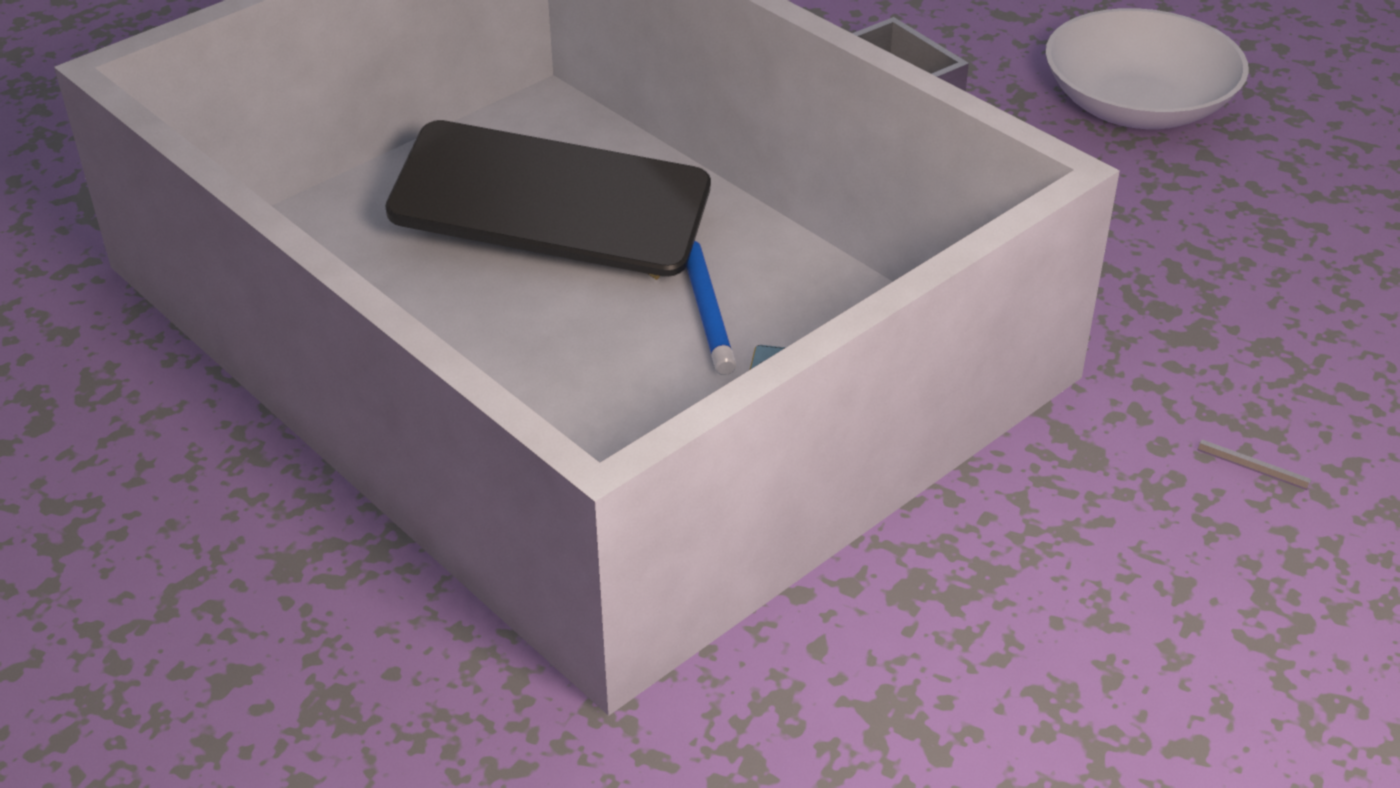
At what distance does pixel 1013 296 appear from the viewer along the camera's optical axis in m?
0.762

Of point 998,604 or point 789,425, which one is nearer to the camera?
point 789,425

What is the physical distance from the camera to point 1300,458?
0.809 m

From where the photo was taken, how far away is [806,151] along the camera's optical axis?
2.981 ft

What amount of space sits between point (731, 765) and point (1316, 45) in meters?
0.650

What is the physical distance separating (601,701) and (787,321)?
25.4 centimetres

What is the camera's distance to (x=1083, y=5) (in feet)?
3.682

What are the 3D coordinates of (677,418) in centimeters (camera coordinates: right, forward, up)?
(-0.8, 65.4, -0.9)

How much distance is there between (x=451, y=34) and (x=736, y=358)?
27.2 cm

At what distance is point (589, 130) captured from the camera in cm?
101.1

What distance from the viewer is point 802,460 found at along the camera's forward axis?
2.320ft

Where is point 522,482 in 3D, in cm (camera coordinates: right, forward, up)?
(-6.6, 66.0, -3.3)

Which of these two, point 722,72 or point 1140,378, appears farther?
point 722,72

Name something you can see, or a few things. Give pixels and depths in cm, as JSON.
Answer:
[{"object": "phone", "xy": [550, 197], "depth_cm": 91.9}]

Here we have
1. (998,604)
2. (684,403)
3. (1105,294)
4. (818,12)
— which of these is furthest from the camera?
(818,12)

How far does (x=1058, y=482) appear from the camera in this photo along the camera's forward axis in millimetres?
799

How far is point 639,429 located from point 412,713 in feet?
0.605

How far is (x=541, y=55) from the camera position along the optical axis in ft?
3.419
